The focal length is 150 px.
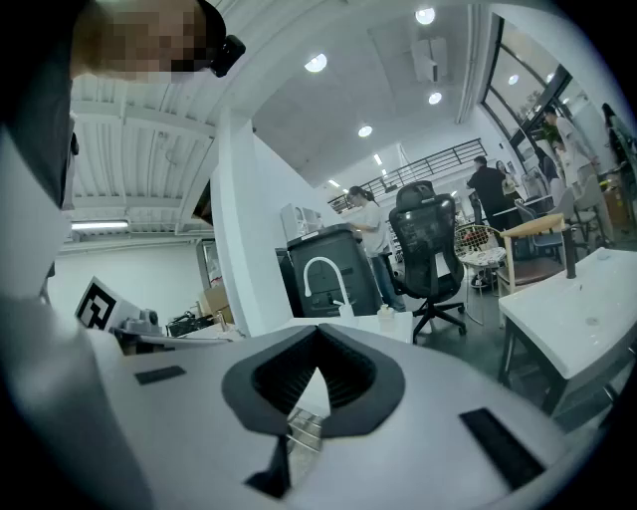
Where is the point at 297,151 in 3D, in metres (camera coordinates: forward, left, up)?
(4.994, 0.821, 3.771)

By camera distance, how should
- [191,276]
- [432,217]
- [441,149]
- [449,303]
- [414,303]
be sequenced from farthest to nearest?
1. [441,149]
2. [191,276]
3. [414,303]
4. [449,303]
5. [432,217]

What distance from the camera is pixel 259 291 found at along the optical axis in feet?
2.72

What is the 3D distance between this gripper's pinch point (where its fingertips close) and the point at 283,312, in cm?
90.1

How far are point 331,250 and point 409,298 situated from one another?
5.012ft

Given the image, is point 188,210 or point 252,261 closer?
point 252,261

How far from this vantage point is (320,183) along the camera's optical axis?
6.17m

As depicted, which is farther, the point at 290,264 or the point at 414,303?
the point at 414,303

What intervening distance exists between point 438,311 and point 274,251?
1371 mm

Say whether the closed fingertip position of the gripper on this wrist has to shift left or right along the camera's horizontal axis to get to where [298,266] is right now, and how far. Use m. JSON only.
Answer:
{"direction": "left", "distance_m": 0.151}

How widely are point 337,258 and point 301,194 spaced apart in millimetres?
2469

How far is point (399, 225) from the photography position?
35.13 inches

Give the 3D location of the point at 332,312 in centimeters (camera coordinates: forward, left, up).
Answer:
(100.1, -9.7, -41.8)

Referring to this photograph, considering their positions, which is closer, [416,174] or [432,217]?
[432,217]

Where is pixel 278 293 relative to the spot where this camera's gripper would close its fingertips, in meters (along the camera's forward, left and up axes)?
(0.820, 0.255, -0.210)

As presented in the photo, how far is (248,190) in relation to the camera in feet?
3.06

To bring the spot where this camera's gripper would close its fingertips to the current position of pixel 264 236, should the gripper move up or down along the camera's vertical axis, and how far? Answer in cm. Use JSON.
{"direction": "up", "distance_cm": 15.8}

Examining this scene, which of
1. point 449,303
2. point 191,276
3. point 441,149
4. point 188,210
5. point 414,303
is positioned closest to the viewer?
point 449,303

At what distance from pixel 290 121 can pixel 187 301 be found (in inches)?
230.13

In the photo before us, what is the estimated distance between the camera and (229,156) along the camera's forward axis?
881 mm

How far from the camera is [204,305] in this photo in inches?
57.95

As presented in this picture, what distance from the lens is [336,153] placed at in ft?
17.06

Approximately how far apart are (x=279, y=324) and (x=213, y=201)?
1633 mm

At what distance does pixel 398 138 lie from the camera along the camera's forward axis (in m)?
4.44

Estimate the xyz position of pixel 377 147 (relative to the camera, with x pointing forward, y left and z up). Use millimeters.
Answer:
(4927, -2280, 4058)

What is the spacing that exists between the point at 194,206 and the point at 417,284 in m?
3.30

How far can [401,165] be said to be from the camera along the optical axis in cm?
483.6
